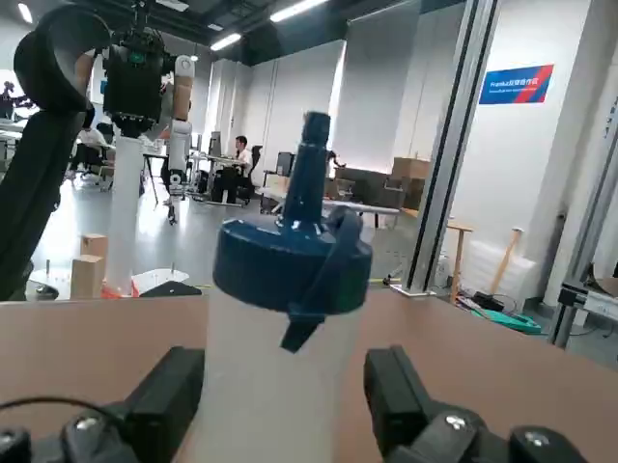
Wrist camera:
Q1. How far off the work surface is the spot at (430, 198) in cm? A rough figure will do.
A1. 16 cm

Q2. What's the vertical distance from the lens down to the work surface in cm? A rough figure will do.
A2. 18 cm

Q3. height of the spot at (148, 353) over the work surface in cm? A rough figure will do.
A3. 0 cm

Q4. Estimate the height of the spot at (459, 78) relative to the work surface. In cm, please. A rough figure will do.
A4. 35 cm

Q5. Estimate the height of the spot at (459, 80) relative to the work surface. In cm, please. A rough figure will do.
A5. 35 cm

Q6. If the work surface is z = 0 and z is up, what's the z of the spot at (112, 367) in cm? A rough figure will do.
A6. 0 cm

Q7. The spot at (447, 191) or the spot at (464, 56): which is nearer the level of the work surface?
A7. The spot at (447, 191)

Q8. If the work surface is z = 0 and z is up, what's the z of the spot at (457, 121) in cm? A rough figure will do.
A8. 29 cm

